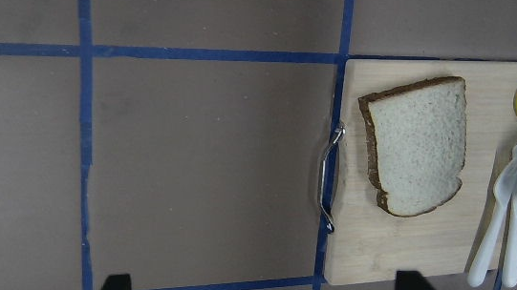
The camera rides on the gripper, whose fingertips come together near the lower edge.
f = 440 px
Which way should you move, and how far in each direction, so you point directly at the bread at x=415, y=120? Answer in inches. Right: 6.6 inches / up: 1.2 inches
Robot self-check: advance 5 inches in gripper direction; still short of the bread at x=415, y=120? Yep
